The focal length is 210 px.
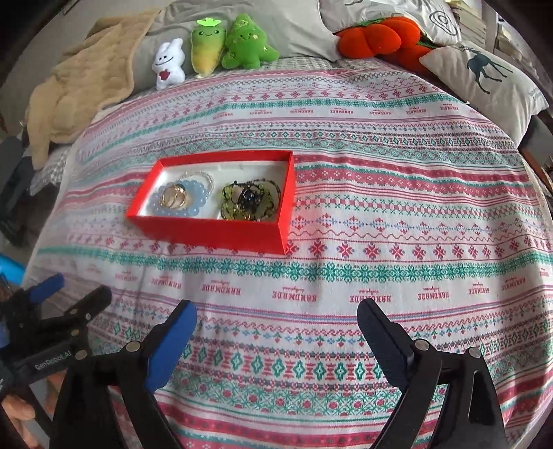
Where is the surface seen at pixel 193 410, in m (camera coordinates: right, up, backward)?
(-0.074, -0.148, -0.135)

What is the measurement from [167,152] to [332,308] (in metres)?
0.339

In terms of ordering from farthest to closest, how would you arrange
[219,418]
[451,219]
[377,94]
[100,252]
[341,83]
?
[341,83], [377,94], [100,252], [451,219], [219,418]

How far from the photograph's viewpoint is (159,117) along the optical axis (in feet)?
1.212

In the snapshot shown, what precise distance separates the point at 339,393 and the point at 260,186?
0.205 meters

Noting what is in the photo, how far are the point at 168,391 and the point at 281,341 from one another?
4.95 inches

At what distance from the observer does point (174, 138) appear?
31.1 centimetres

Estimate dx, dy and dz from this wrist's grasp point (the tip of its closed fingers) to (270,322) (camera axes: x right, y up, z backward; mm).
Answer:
(-8, -36, -55)

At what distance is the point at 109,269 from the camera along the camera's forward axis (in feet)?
0.729

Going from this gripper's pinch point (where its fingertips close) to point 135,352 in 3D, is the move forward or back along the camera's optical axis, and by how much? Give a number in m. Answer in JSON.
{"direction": "back", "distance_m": 0.067}

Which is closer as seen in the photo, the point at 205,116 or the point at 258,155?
the point at 258,155

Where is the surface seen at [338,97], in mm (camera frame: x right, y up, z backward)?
(112, 268, -314)

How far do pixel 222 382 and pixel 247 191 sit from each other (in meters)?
0.176

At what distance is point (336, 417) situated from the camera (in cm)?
12.8

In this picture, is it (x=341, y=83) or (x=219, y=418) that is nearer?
(x=219, y=418)

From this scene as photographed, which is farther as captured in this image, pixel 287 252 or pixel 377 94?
pixel 377 94

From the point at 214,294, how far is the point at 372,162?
25.2 centimetres

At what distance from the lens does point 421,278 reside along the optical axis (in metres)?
0.177

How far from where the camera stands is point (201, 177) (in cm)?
23.1

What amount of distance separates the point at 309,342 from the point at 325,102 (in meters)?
0.375

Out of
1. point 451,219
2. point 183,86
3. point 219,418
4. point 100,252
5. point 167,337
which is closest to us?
point 167,337

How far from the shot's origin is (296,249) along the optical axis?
21.4cm

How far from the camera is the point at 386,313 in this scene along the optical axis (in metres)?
0.170

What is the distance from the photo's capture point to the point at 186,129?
340 mm

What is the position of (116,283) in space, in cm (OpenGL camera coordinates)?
(-20.9, -5.3, -21.7)

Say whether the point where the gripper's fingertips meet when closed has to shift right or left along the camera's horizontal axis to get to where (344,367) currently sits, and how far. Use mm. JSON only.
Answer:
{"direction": "right", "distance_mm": 56}

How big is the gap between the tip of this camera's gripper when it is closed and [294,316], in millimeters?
64
